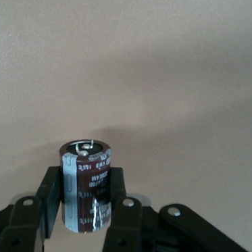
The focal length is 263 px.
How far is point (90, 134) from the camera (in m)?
0.203
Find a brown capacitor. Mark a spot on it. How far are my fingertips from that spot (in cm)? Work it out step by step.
Where the fingertips would meet: at (84, 191), depth ≈ 16.4 cm
Brown capacitor: at (84, 175), depth ≈ 14.0 cm
Ahead = object depth - fingertip depth = 14.0 - 16.4 = -2.4 cm
Right of the fingertips ≈ 0.2 cm
Down from the fingertips ≈ -1.8 cm
Total distance = √(ahead² + right² + down²) = √((-2.4)² + 0.2² + (-1.8)²) = 3.0 cm
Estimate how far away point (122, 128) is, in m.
0.203
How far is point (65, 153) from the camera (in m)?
0.145
